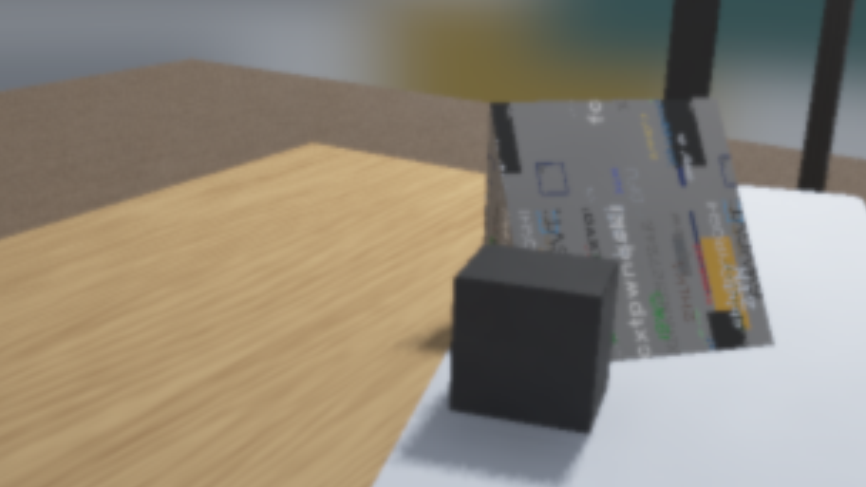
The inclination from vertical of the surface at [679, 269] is 38 deg.
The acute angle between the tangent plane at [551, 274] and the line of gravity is 89 deg.
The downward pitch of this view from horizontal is 19 deg.
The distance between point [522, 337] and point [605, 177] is 0.153m.
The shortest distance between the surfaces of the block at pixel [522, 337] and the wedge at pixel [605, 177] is 0.007m.
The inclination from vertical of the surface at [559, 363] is 0 deg.
